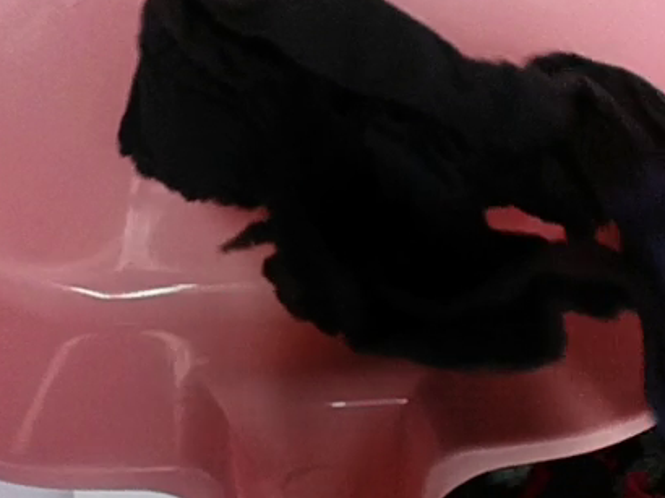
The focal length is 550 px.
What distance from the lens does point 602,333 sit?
7.3cm

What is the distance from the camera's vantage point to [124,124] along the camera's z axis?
69mm

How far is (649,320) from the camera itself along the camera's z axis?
2.72 inches

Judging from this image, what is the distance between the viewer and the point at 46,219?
7.2cm

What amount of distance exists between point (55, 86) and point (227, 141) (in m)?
0.03

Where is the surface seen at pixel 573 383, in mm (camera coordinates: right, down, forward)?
(33, 18, 69)

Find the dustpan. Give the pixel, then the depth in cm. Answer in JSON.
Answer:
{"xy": [8, 229], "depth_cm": 7.1}

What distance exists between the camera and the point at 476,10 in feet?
0.22

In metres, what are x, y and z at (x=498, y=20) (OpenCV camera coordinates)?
(0.022, -0.031, 0.068)

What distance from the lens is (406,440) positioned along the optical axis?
69 mm

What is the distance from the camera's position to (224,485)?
2.48 inches

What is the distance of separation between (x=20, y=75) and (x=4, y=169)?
0.01m

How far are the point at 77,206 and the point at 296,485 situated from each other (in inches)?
1.92

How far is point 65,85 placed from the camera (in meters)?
0.07
